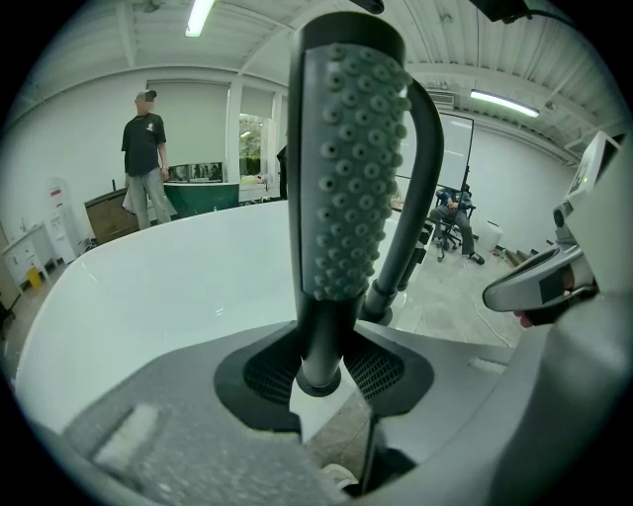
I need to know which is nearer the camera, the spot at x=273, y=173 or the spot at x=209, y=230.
spot at x=209, y=230

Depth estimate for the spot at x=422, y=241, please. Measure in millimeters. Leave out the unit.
276

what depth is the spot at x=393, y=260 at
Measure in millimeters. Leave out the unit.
147

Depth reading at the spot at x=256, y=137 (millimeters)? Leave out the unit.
2573

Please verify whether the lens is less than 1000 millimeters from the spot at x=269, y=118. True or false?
False.

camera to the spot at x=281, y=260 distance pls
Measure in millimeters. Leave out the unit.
791

